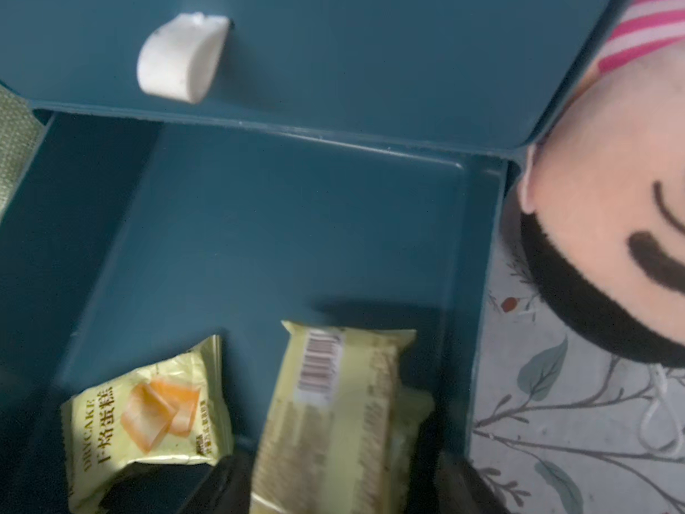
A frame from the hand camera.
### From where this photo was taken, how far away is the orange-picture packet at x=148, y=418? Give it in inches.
The depth is 5.9 in.

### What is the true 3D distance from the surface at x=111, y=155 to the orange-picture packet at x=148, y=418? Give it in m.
Roughly 0.122 m.

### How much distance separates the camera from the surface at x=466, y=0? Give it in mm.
About 80 mm from the camera.

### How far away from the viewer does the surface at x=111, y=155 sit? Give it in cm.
Roughly 19.0 cm from the viewpoint.

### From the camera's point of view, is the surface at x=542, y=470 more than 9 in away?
nope

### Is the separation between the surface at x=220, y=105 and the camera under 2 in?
nope

